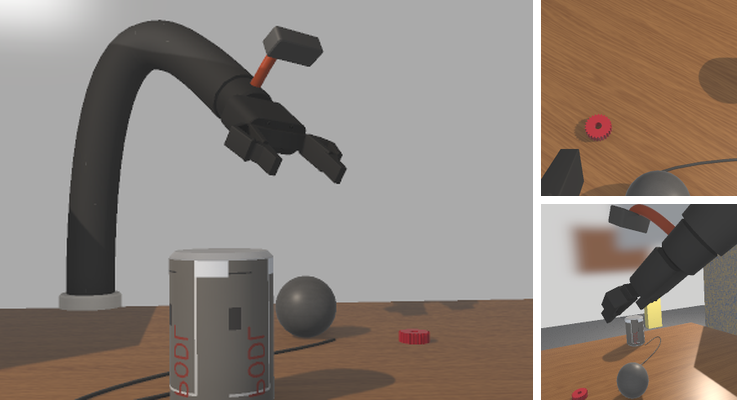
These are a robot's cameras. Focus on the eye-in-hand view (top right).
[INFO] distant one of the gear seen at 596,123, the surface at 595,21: The surface at 595,21.
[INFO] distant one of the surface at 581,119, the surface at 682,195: The surface at 581,119.
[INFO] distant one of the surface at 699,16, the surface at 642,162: The surface at 699,16.
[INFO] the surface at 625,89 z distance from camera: 37.1 cm.
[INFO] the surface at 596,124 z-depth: 33.8 cm.
